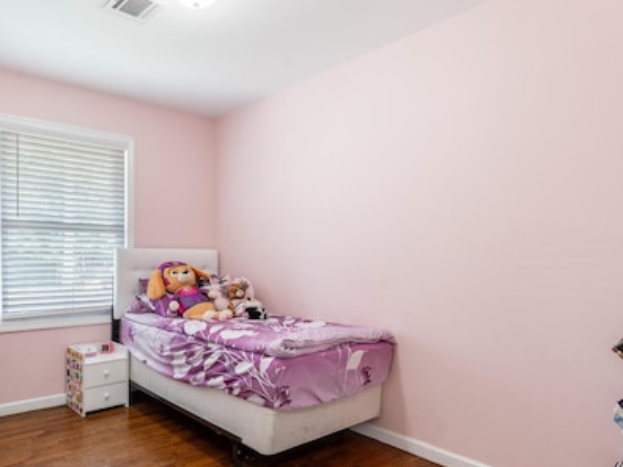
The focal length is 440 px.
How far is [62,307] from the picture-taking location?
3261mm

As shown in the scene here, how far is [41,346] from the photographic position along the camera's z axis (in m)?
3.10

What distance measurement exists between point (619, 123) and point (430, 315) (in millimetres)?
1277

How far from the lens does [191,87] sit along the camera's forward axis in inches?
137

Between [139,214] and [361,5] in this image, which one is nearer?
[361,5]

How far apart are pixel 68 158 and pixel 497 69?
3022mm

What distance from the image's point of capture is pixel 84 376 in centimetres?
295

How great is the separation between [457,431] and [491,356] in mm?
494

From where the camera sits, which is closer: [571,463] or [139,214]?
[571,463]

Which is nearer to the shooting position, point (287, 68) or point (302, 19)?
point (302, 19)

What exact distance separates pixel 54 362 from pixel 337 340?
224 centimetres

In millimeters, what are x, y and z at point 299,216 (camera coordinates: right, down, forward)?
(-113, -131, 3486)

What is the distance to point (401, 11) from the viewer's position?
2.57m

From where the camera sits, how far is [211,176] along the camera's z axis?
4.31 metres

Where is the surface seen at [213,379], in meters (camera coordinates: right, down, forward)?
(-0.58, 0.85, 2.48)

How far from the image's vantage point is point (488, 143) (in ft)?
8.33

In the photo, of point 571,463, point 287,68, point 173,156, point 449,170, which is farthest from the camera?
point 173,156

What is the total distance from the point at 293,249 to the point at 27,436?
2.24 metres

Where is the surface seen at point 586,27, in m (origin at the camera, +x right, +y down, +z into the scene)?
(1.22, -0.93, 2.26)

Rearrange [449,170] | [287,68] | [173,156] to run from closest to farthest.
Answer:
[449,170], [287,68], [173,156]

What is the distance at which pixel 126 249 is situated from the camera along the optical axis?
356 centimetres

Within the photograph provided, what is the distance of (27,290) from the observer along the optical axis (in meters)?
3.09

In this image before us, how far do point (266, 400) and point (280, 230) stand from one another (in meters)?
1.66
